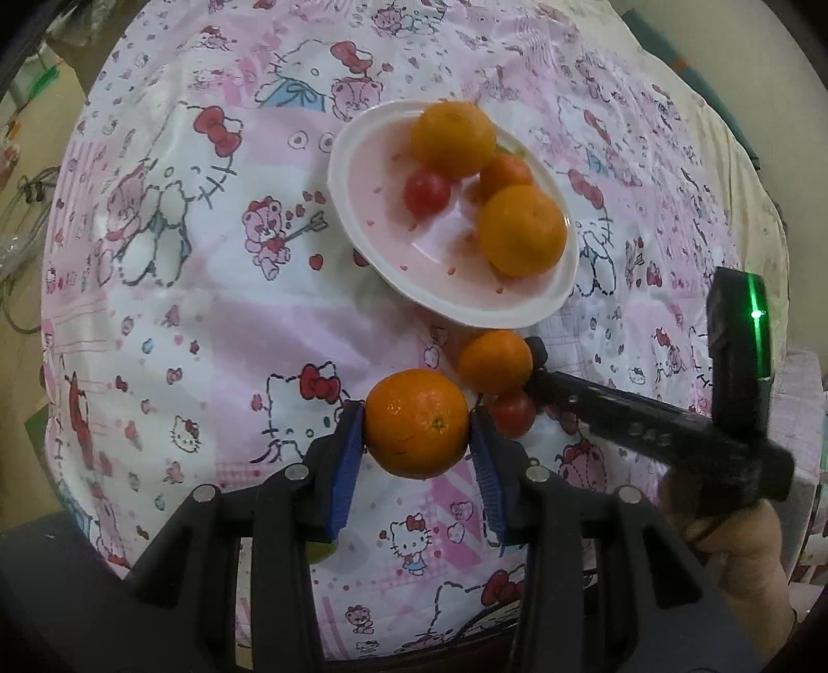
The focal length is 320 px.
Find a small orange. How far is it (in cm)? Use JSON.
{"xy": [496, 363], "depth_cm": 17.4}
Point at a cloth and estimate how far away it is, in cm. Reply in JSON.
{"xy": [202, 349], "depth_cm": 14.0}
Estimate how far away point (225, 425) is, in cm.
13.7
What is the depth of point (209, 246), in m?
0.142
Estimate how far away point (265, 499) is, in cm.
6.3
